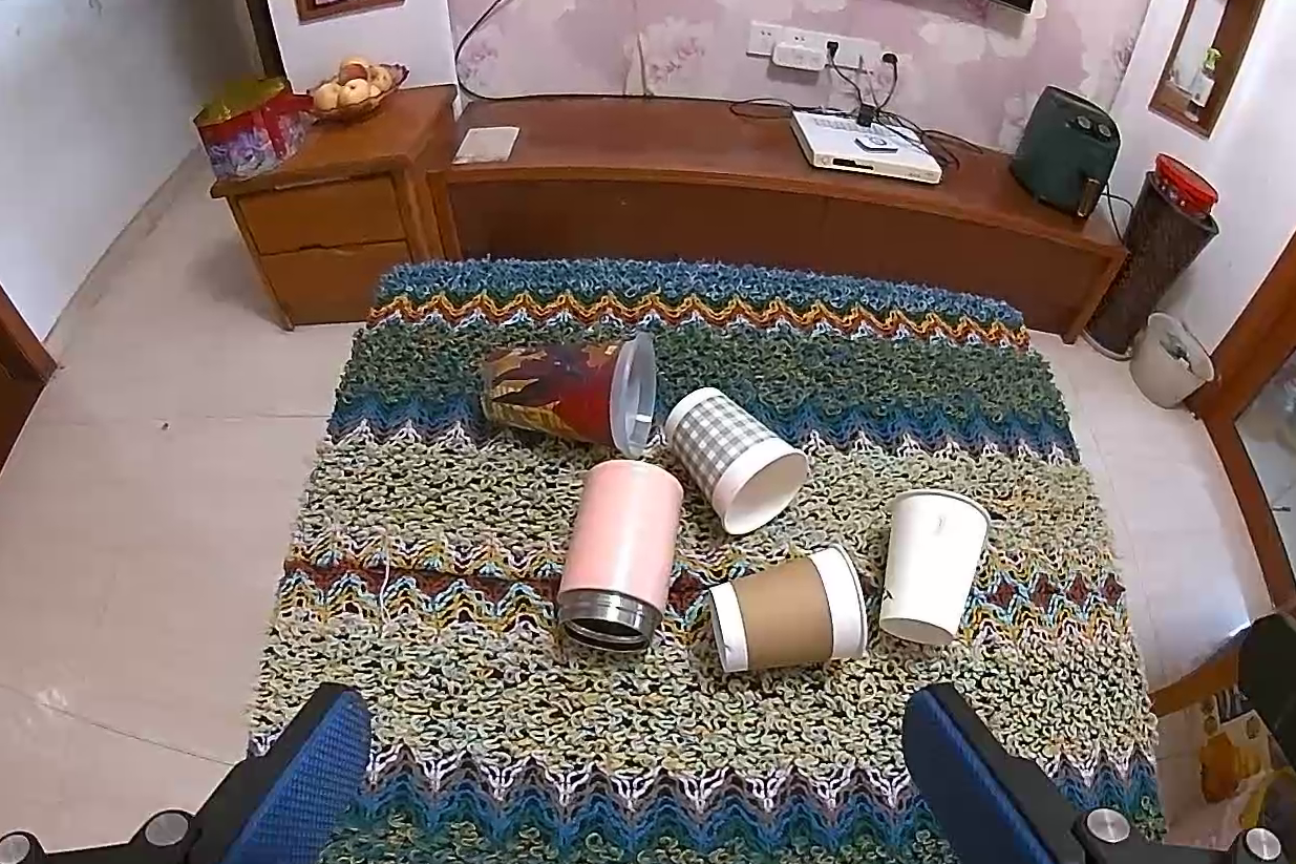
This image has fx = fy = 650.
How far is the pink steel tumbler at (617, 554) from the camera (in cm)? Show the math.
True size: about 6.4 cm
Endpoints: (568, 545), (673, 566)
Apparent size = sqrt((673 - 568)^2 + (566 - 545)^2) = 107 px
Depth = focal length * true size / apparent size = 650 * 6.4 / 107 = 38.9 cm
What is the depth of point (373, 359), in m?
0.53
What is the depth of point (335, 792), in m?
0.10
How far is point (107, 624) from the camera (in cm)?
105.4
